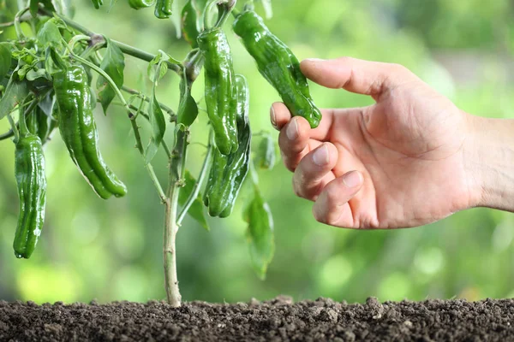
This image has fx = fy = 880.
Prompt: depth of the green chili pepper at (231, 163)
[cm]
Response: Somewhere near 57.0 centimeters.

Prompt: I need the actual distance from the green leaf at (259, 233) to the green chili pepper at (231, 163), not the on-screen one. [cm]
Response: 9.9 centimeters or so.

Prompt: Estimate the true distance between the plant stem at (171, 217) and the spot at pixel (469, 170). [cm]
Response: approx 23.3 centimeters

